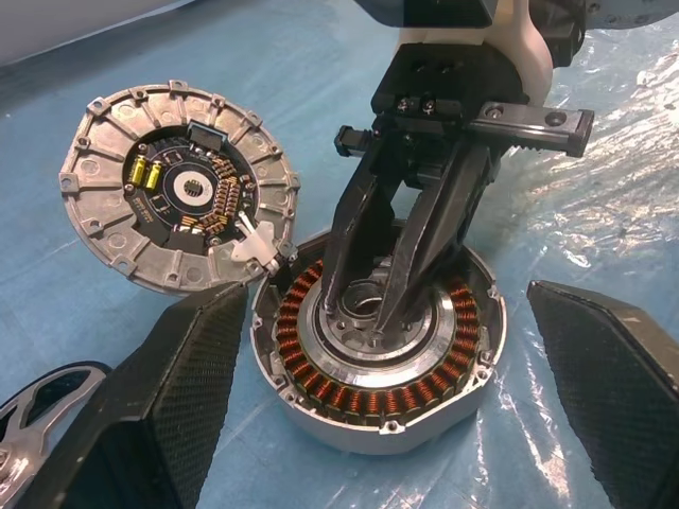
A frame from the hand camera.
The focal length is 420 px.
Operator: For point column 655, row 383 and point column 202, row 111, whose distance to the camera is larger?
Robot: Point column 202, row 111 is the more distant one.
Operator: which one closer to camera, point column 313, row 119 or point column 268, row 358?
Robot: Point column 268, row 358, I think.
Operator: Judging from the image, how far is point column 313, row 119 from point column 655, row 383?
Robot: roughly 12.0 inches
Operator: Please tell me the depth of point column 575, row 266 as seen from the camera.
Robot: Close to 8.1 inches.
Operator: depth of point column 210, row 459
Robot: 3.2 inches.
